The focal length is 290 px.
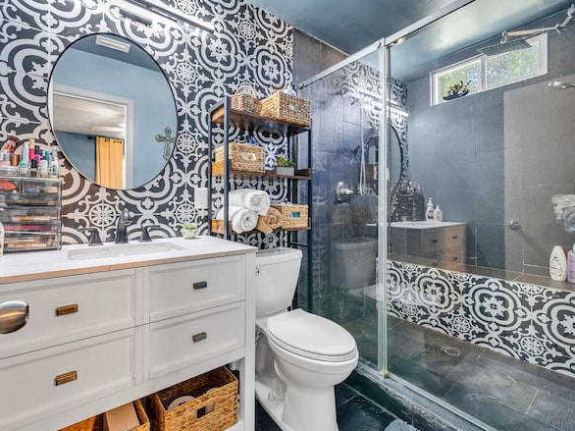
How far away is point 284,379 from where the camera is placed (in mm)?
1481

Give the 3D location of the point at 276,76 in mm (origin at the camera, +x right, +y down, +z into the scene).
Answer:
(-83, -1007, 2069)

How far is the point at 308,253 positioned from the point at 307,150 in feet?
2.49

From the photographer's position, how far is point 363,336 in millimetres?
1960

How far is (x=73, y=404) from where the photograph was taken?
2.96ft

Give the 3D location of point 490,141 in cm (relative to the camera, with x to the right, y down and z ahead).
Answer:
(140, -51, 201)

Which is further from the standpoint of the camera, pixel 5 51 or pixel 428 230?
pixel 428 230

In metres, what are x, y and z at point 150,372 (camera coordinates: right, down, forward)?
(-0.49, 0.56, 1.04)

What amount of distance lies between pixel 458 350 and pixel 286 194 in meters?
1.57

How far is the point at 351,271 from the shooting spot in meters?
2.10

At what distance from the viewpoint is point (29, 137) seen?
1.23 metres

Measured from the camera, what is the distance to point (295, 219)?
1.84m

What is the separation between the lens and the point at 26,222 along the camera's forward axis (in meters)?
1.16

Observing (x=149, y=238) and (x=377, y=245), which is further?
(x=377, y=245)

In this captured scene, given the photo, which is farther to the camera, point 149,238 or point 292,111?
point 292,111

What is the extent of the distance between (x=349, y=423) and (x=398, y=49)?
212cm

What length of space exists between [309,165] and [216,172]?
2.20 ft

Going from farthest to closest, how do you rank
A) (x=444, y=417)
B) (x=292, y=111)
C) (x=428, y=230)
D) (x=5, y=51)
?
1. (x=428, y=230)
2. (x=292, y=111)
3. (x=444, y=417)
4. (x=5, y=51)

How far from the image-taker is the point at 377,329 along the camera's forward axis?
6.08 ft

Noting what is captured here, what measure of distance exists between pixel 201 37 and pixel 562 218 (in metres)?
2.27

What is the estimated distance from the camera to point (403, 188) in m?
1.98

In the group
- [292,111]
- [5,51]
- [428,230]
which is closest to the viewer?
[5,51]

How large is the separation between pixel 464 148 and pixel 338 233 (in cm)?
109
